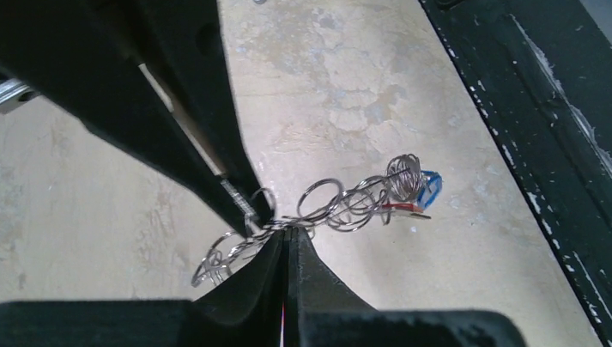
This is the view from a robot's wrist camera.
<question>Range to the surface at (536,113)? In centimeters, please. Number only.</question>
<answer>31.9</answer>
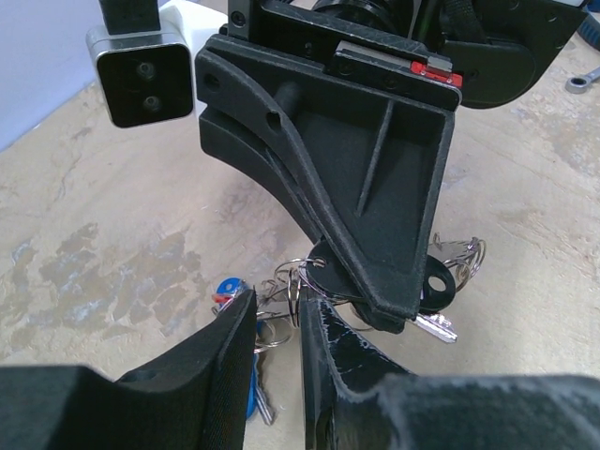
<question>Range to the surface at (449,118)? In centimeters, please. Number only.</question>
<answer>14.5</answer>
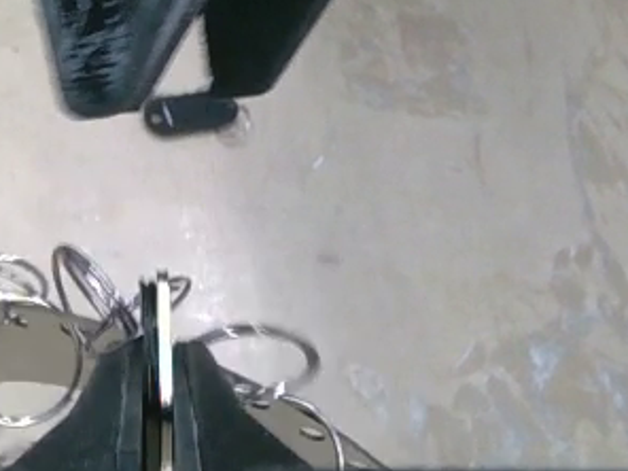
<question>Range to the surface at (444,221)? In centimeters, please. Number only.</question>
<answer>47.2</answer>
